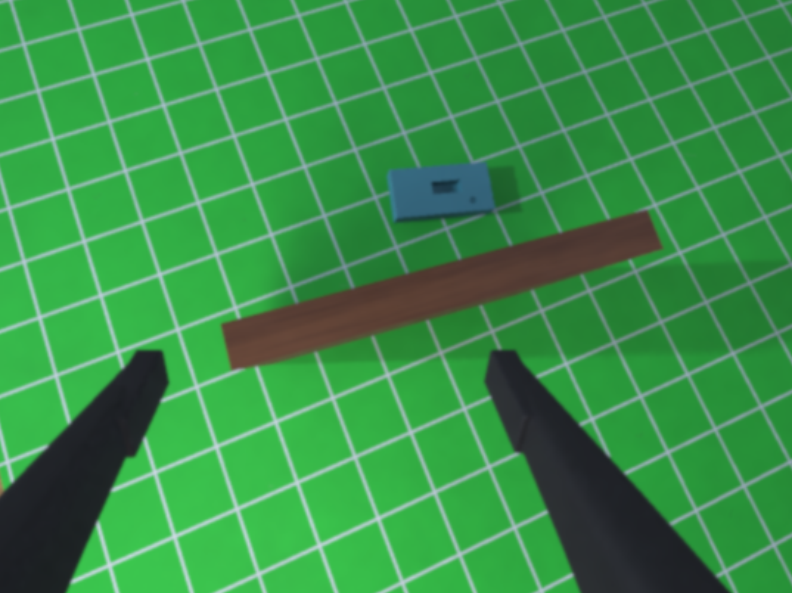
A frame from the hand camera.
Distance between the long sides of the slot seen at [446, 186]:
11 mm
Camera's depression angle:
78°
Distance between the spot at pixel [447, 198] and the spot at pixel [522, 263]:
175 mm
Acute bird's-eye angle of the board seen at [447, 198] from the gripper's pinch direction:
7°
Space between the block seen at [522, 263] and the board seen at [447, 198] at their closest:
51 mm
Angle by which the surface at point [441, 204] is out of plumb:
90°
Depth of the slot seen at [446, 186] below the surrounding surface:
10 mm
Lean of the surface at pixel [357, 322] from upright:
90°
